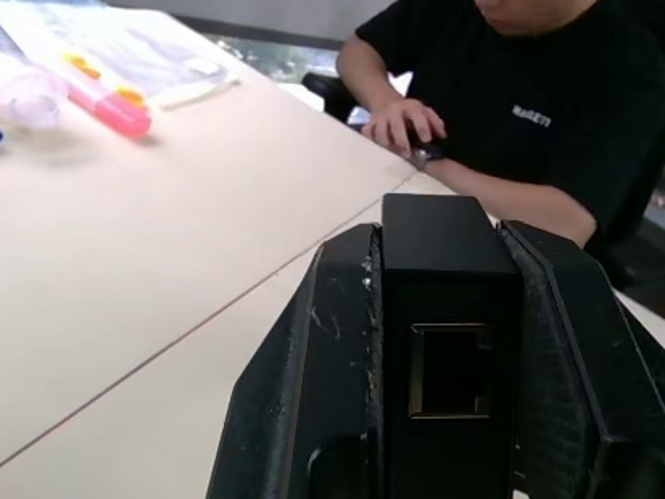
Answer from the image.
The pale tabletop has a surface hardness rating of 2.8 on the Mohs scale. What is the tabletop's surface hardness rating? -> 2.8 on the Mohs scale
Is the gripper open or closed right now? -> The gripper is closed around a black object.
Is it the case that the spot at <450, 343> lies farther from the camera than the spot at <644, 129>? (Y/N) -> N.
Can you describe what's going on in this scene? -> A black gripper is holding a black block-like object with a rectangular opening above a pale tabletop. A person in a black T-shirt sits at the far side with their arms resting near the table edge. At the upper left are a pink item, some orange-yellow pieces and clear plastic.
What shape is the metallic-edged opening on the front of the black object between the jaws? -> Roughly rectangular
